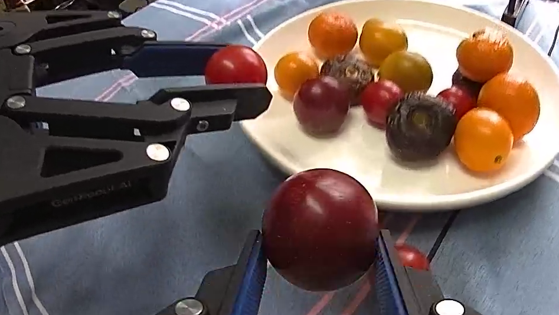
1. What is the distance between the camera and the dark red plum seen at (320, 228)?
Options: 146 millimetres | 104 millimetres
104 millimetres
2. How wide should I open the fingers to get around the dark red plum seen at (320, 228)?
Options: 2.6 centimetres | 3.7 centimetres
3.7 centimetres
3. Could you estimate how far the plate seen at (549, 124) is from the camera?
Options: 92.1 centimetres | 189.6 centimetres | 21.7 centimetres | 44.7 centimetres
21.7 centimetres
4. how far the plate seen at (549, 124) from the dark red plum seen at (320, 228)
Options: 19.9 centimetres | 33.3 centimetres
19.9 centimetres
